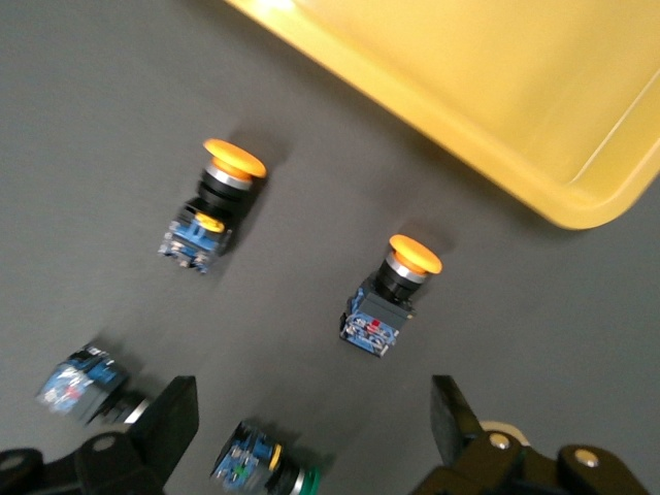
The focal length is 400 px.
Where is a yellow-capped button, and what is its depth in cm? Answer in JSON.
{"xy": [416, 257], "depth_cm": 25.1}
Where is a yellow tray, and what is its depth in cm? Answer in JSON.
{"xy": [539, 90], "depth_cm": 25.2}
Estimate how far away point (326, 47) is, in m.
0.21
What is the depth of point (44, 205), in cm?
26.7
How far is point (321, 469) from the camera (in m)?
0.33
